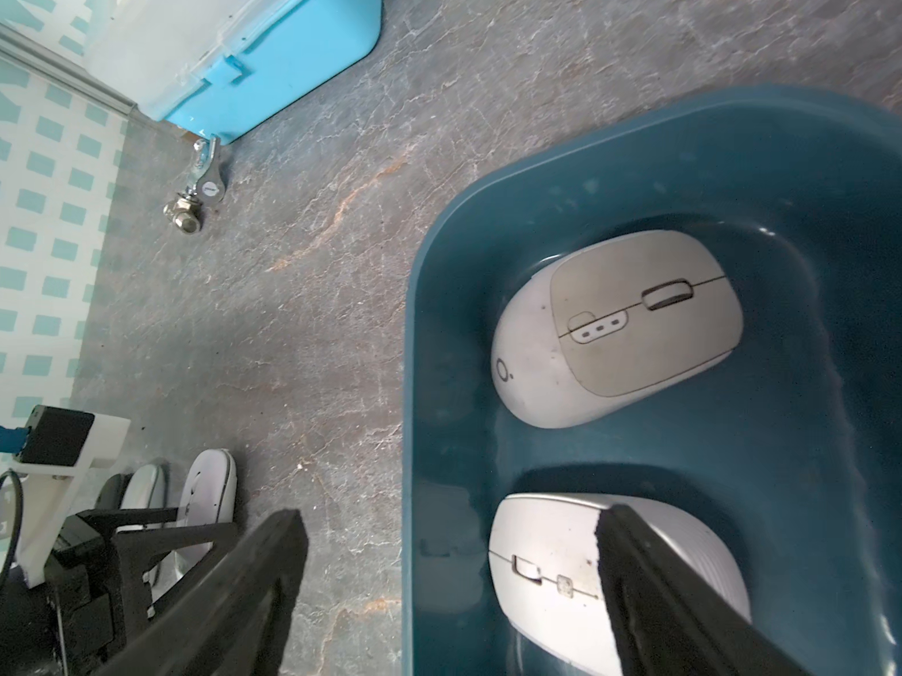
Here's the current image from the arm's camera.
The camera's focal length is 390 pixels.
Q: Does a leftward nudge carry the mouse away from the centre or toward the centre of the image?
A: Toward the centre.
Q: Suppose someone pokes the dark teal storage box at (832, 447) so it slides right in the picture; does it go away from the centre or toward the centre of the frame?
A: Away from the centre.
